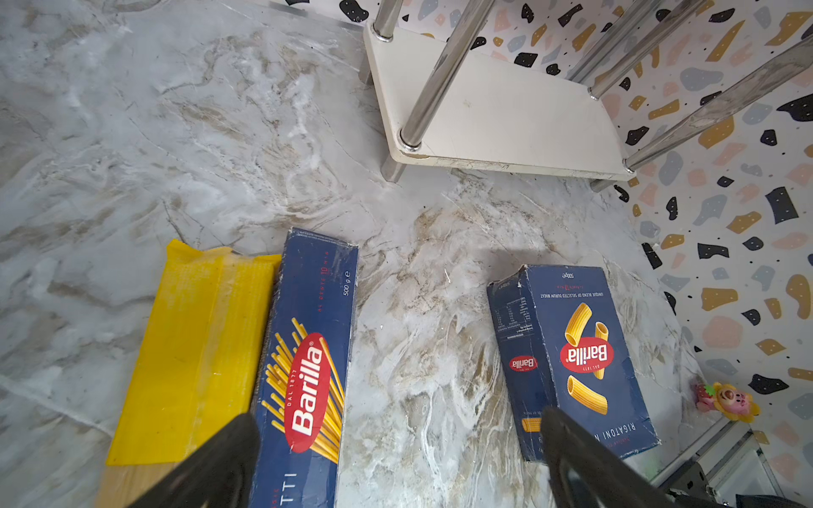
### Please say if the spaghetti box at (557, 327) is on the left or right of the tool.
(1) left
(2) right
(2)

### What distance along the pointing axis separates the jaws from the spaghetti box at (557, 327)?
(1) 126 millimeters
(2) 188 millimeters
(2)

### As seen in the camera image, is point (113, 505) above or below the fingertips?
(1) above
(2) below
(2)

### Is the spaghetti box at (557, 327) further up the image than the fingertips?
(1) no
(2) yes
(2)

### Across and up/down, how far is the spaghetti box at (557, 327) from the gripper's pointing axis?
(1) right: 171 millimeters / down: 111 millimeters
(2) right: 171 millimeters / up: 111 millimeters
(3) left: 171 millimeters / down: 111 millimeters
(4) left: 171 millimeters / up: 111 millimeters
(1)

